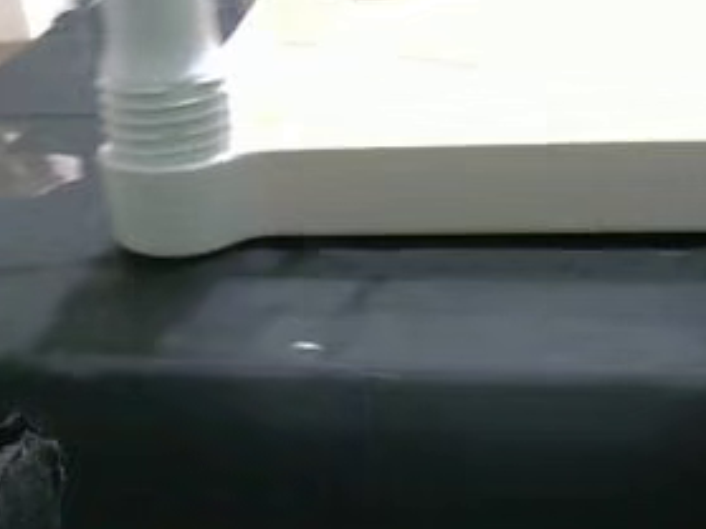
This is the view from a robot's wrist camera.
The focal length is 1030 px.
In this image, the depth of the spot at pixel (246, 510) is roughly 0.255 metres.
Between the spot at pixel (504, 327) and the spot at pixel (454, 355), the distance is 0.021 metres.
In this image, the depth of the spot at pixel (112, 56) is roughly 0.320 metres.
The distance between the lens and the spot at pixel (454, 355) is 0.275 metres.
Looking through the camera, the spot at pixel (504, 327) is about 0.288 metres away.
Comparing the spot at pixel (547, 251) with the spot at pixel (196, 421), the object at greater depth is the spot at pixel (547, 251).
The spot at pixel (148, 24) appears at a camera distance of 0.311 metres.
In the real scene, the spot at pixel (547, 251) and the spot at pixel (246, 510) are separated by 0.135 metres, point to point.
